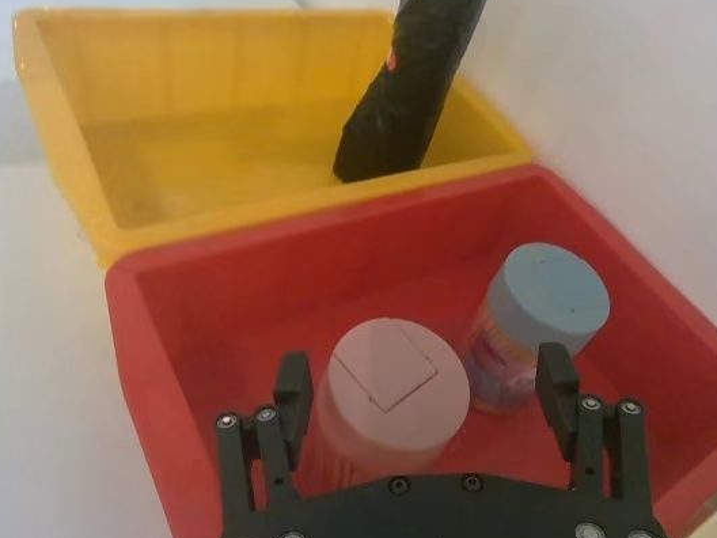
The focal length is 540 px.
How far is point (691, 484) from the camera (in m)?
0.195
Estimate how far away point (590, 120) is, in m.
0.296
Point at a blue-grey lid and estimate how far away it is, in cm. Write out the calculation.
Position in the image: (546, 296)
Opposite edges: (502, 266), (593, 334)
Apparent span = √((593 − 502)² + (334 − 266)²) = 114 px
Real span ≈ 4.5 cm
Distance = focal length × real span / apparent span = 540 × 4.5 / 114 = 21.3 cm
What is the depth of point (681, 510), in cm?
18.6
